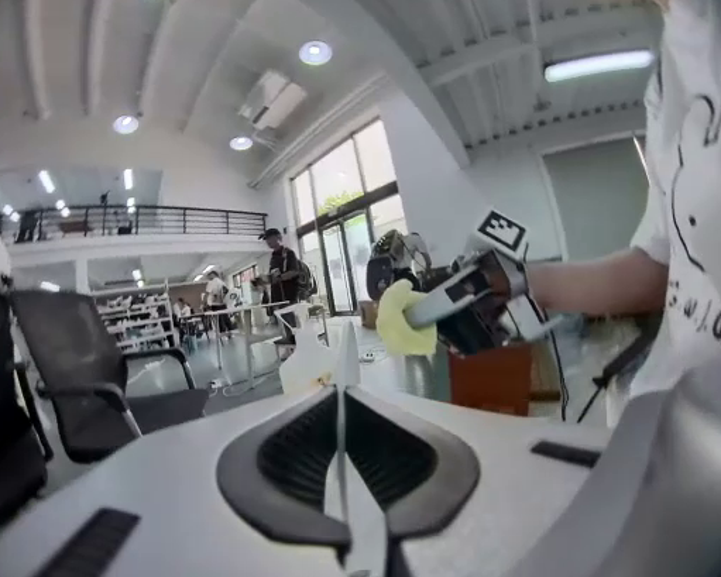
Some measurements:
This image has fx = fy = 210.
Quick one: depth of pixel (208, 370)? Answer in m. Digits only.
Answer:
2.2
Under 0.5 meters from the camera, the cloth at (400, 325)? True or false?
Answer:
true
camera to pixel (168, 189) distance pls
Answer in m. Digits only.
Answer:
3.8
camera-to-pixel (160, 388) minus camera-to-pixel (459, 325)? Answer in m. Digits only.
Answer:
1.4
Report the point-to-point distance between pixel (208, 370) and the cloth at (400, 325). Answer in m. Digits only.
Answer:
3.0
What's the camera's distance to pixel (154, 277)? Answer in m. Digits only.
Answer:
3.9
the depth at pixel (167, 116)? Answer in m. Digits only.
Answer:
2.9
